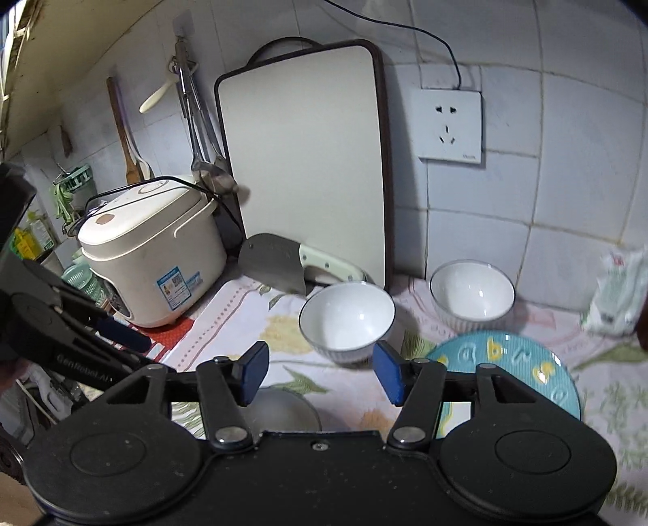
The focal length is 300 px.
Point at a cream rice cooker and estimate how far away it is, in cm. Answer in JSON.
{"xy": [154, 245], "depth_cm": 40.7}
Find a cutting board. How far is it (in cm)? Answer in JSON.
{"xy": [304, 125], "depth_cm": 36.7}
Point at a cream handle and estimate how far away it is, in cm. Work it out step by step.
Pixel: (345, 271)
Edge pixels: (299, 254), (366, 278)
Apparent span = √((366 − 299)² + (278 − 254)²) = 71 px
Actual span ≈ 11.0 cm
Distance from the camera = focal length × actual span ÷ apparent span = 300 × 11.0 ÷ 71 = 46.5 cm
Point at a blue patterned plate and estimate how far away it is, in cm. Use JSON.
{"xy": [523, 357], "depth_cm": 28.3}
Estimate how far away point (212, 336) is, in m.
0.449
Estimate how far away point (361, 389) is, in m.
0.341
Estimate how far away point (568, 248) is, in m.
0.309
